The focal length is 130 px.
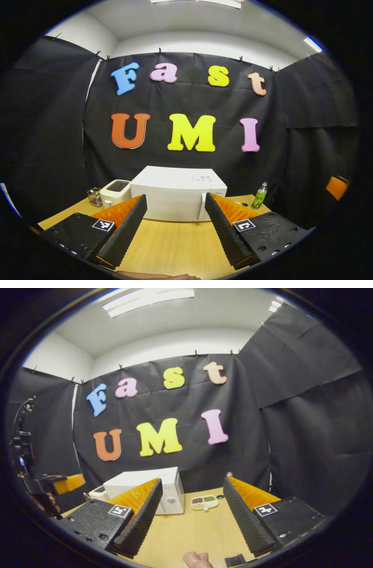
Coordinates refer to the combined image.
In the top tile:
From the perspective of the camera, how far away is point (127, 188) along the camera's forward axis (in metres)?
0.509

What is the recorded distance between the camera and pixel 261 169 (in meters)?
0.847

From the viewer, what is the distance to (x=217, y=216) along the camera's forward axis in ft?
0.290

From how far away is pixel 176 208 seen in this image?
437mm

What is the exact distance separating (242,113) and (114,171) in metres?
1.098

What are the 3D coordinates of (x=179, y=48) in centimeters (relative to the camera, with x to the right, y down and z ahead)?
(-4.6, -98.2, 86.3)

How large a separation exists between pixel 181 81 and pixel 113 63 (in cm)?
69.5

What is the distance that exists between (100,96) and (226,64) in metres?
1.126

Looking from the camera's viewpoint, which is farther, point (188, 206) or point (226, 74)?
point (226, 74)

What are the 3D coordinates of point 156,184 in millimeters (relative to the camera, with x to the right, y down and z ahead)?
(-112, 193, 433)

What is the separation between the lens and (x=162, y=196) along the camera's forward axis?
42.6cm

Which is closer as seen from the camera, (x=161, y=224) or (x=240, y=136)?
(x=161, y=224)

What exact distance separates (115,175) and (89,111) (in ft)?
2.054

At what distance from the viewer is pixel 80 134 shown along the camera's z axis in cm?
69.6

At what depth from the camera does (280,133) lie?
0.859m

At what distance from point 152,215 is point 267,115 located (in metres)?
1.116

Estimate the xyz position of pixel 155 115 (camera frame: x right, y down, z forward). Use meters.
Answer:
(-0.218, -0.201, 0.850)

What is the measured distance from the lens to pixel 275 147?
2.801 feet

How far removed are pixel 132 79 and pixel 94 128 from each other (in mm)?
533

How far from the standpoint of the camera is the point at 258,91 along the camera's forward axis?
2.888ft
